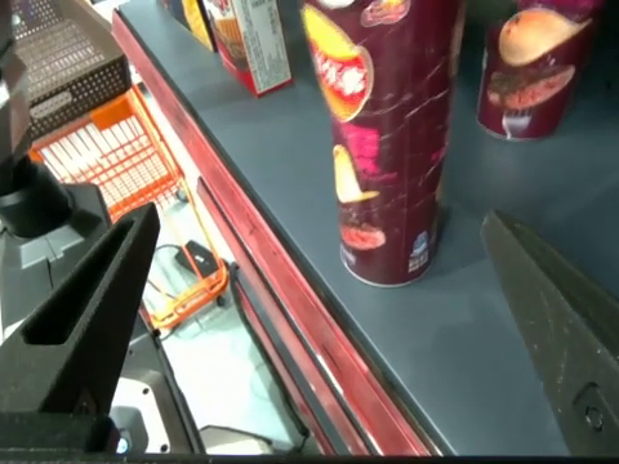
How far does the point at (615, 322) lie from the point of view of this shot? No need to be exact. Answer: 79 millimeters.
How far does the point at (444, 49) lie from the point of view of this shot? No need to be exact. Answer: 167 millimeters.
How far does the point at (356, 45) lie from the point of view of this shot? No need to be exact. Answer: 164 millimeters.
